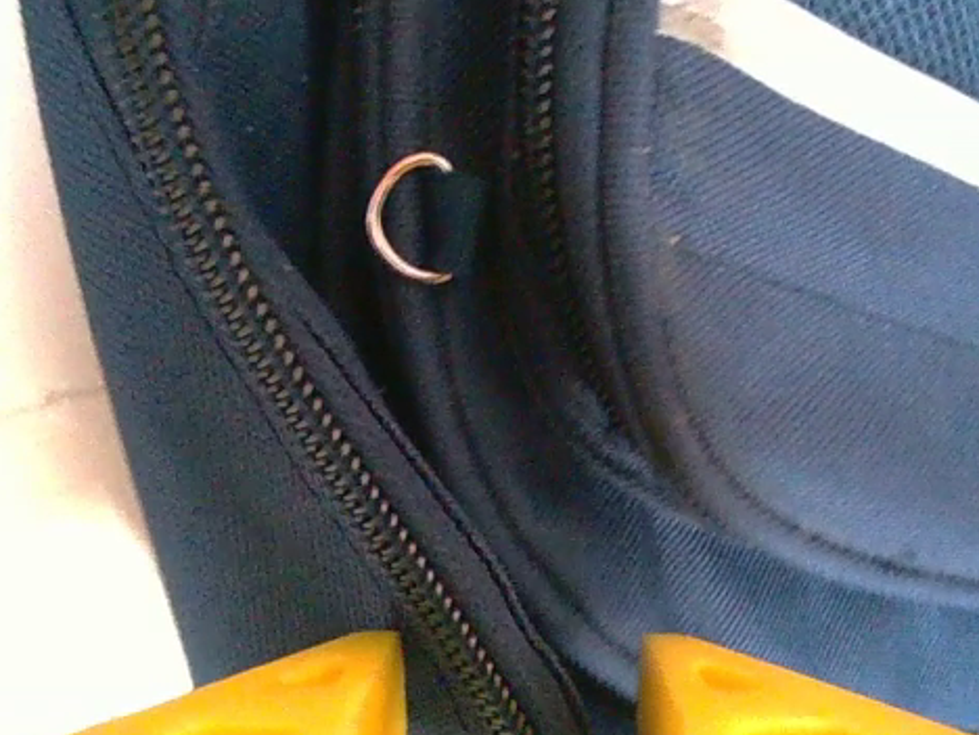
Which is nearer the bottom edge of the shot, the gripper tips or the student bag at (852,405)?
The gripper tips.

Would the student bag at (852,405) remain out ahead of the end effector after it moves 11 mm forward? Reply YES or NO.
YES.

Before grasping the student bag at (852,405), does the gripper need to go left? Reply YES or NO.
NO.

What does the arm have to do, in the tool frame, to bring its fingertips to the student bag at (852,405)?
Right 42 mm, up 21 mm, forward 25 mm.

